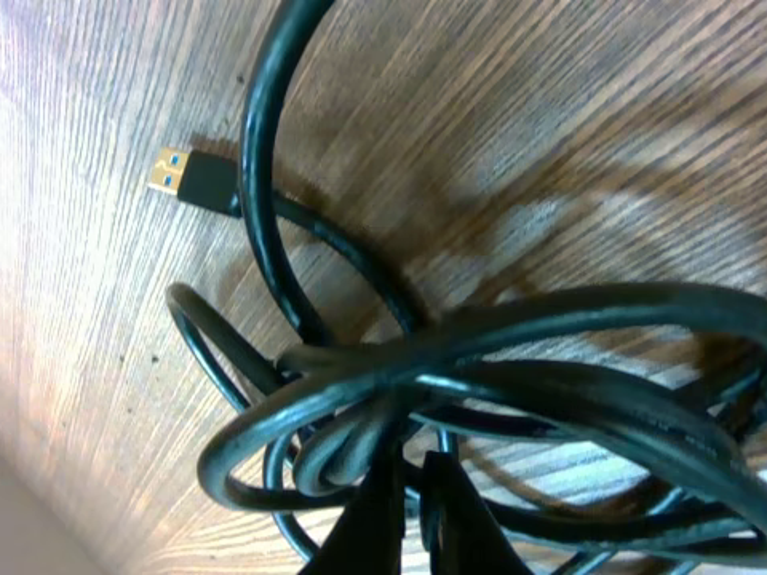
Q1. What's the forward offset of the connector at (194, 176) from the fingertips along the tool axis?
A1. 7cm.

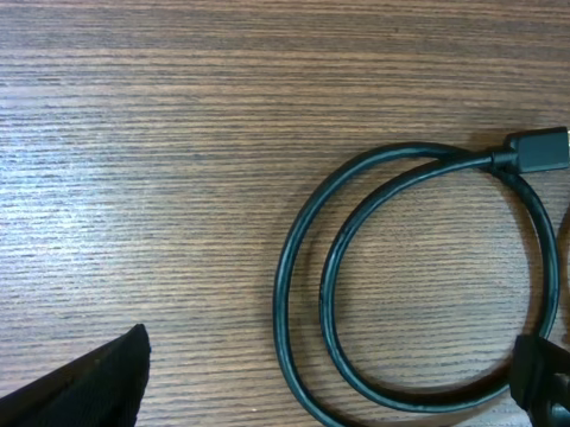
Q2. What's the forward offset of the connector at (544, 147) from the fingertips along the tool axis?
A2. 6cm.

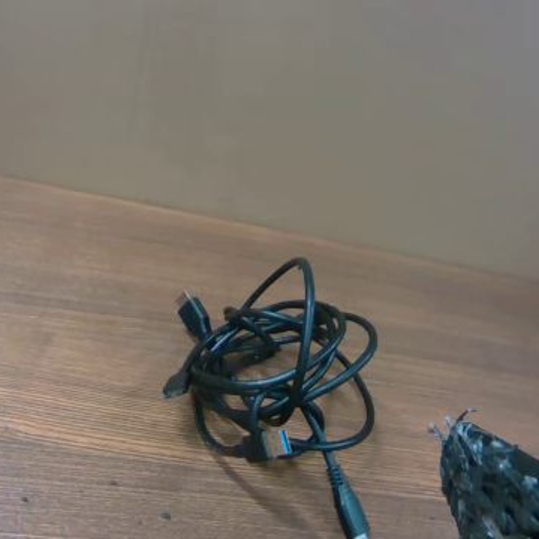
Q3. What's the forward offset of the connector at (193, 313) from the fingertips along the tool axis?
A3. 27cm.

